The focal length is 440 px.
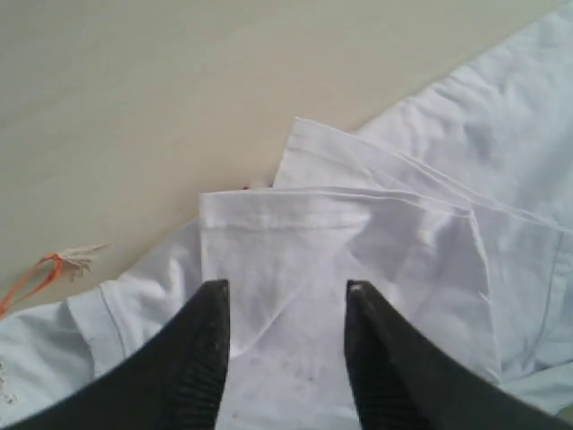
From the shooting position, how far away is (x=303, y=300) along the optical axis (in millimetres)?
265

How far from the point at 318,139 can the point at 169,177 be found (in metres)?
0.101

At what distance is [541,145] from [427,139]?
0.233 feet

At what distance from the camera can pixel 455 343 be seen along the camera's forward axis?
0.842 ft

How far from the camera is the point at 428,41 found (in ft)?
1.016

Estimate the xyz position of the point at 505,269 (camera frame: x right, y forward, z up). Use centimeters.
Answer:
(13.3, 26.7, -4.4)

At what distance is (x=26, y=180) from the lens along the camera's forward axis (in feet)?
0.947

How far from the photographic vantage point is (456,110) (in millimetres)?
295

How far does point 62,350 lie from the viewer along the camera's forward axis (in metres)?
0.262

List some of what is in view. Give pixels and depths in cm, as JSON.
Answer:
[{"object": "tag", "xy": [58, 262], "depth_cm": 27.5}]

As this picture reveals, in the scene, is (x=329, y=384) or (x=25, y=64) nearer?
(x=329, y=384)

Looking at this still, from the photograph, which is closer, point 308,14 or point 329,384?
point 329,384

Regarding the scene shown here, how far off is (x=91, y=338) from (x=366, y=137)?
0.687 ft

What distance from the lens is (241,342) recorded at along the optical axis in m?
0.260

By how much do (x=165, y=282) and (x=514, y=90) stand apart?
0.259 metres

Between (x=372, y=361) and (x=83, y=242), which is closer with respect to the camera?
(x=372, y=361)

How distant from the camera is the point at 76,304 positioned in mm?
265

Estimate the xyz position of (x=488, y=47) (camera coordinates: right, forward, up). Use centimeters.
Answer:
(14.1, 30.8, 10.2)
